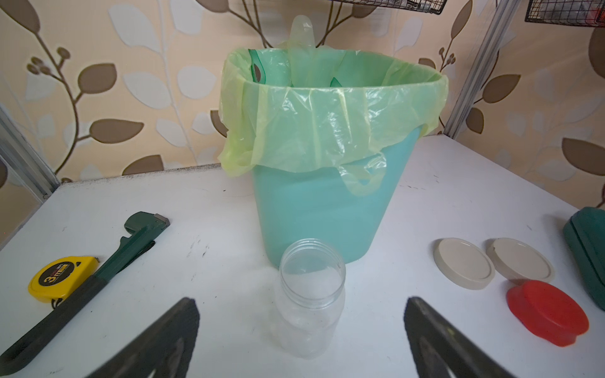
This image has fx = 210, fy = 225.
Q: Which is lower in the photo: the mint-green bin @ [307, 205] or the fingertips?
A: The fingertips are lower in the photo.
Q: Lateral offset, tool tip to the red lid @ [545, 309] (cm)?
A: 31.4cm right or so.
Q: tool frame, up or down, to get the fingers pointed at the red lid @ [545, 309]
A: It's down.
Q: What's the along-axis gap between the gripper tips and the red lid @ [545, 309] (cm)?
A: About 11.3cm along the axis.
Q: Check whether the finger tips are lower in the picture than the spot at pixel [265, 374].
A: No.
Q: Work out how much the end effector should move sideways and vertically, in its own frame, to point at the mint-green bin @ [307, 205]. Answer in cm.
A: It's 0.6cm right and 3.0cm down.
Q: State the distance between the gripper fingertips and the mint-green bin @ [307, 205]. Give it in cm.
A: It's 13.7cm.
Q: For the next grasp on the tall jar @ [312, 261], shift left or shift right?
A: Pretty sure it's right.
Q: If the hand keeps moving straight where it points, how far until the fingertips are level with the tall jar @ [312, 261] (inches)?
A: Around 3.6in to go.
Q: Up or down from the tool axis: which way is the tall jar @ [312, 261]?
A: Move the gripper down.
